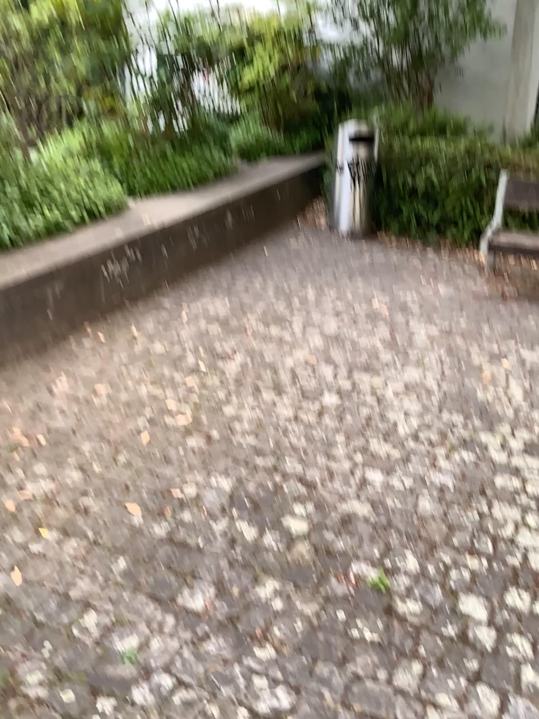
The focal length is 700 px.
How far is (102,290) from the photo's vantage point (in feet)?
13.2

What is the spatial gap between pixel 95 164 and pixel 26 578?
3178 mm

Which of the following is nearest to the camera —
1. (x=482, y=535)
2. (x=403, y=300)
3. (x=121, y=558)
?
(x=121, y=558)

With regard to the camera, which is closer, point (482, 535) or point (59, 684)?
point (59, 684)

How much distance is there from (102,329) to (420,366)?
1.66 metres

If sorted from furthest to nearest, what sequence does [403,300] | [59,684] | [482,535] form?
[403,300], [482,535], [59,684]

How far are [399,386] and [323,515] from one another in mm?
1087

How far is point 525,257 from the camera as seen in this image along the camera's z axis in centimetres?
478

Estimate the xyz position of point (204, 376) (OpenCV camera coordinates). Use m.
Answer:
(-0.30, 0.08, 3.31)

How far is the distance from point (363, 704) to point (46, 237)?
3.09m

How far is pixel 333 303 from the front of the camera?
4.27 m

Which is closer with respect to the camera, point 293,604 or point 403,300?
point 293,604

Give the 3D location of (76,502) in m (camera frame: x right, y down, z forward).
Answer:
(-0.64, 0.47, 2.37)

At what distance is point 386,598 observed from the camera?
2010 millimetres

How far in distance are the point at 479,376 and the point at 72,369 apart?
1.94m

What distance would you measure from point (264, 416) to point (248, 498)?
597 millimetres

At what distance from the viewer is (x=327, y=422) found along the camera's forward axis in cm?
293

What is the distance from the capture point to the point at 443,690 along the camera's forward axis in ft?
5.65

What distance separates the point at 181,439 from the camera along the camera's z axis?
2772 millimetres

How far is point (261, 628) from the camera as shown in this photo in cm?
189

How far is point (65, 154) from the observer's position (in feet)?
14.2

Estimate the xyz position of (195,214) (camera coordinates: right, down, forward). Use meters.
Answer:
(-0.48, -0.93, 4.53)
